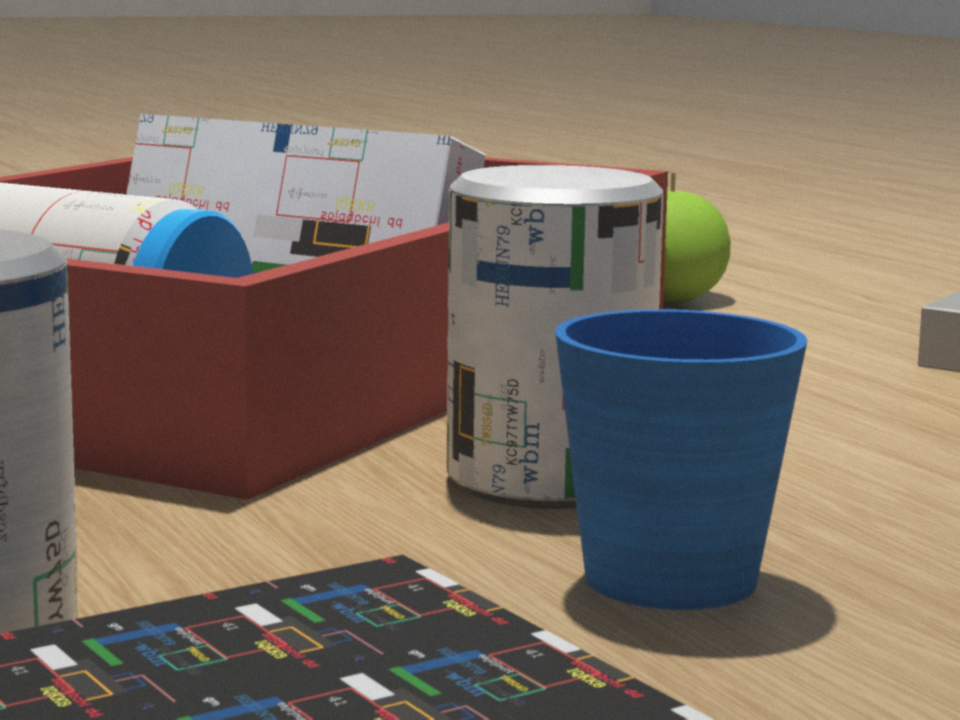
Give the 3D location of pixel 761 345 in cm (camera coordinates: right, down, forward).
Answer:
(8.7, -0.4, 57.0)

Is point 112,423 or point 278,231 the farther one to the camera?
point 278,231

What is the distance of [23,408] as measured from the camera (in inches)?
18.52

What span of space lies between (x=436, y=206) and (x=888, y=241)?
48.9cm

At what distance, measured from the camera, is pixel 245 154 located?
2.860 feet

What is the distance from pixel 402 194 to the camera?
83.2cm

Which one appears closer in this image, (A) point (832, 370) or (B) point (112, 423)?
(B) point (112, 423)

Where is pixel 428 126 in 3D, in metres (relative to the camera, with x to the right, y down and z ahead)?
(-0.053, -0.240, 1.907)

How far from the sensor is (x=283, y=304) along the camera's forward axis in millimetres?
647

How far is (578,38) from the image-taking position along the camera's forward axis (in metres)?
3.63

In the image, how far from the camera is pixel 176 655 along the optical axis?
42.9cm

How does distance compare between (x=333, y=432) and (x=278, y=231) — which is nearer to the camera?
(x=333, y=432)

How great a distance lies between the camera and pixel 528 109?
2.11 metres

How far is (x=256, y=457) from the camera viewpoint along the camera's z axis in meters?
0.64

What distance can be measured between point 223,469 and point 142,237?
149 mm

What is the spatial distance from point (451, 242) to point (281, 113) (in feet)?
4.64

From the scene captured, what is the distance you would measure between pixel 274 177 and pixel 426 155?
8.0 centimetres
